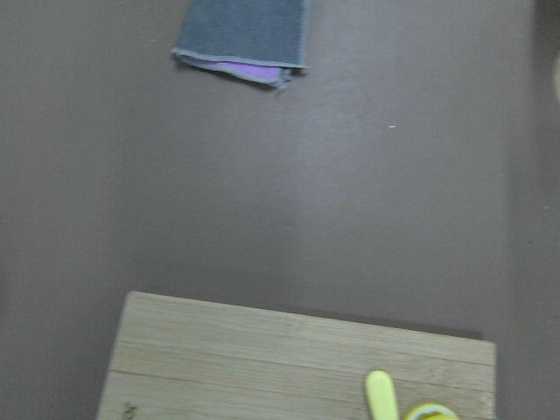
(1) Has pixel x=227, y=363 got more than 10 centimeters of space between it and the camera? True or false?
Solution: true
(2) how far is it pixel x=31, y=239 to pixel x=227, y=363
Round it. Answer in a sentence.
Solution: It's about 21 centimeters.
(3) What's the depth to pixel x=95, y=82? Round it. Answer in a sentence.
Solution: The camera is 40 centimeters from pixel x=95, y=82.
